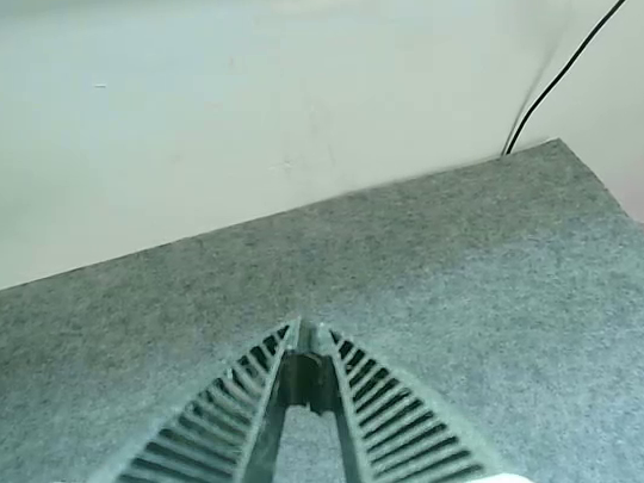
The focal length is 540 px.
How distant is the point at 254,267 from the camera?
420 millimetres

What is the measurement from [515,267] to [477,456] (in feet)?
1.16

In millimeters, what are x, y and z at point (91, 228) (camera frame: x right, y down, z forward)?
(-166, -10, 401)

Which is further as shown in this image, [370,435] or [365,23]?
[365,23]

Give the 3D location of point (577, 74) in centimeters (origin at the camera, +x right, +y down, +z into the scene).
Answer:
(21.8, -14.2, 44.5)

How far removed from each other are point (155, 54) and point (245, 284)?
0.17 metres

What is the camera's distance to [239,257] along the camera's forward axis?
0.43 m

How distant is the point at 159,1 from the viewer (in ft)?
0.98

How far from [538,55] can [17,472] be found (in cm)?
46.3

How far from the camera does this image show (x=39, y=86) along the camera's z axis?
0.31 metres

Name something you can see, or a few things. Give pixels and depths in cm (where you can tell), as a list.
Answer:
- pale wall (254, 96): 36.2 cm
- thin black wire (577, 51)

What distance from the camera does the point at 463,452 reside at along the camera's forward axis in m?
0.09

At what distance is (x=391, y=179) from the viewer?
1.531ft

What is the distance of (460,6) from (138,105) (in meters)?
0.22

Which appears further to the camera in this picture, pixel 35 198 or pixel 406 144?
pixel 406 144

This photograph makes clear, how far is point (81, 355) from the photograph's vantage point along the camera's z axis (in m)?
0.38

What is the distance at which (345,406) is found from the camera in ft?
0.34

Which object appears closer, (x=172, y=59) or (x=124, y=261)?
(x=172, y=59)
